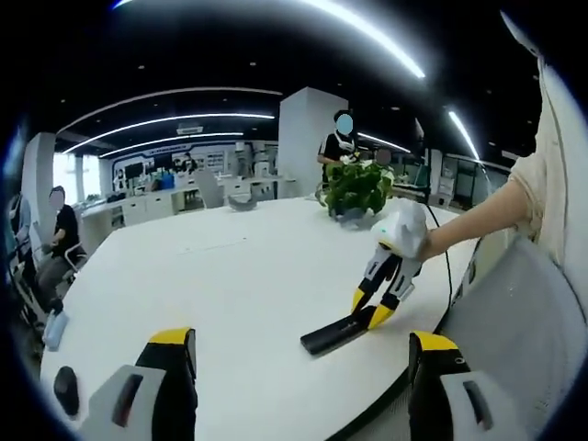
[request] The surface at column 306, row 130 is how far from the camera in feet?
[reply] 9.2 feet.
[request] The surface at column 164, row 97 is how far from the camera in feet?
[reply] 7.7 feet.
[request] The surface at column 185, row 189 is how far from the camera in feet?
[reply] 7.5 feet.
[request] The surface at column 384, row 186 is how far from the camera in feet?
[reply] 2.8 feet.
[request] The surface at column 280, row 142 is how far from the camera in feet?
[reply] 11.5 feet.
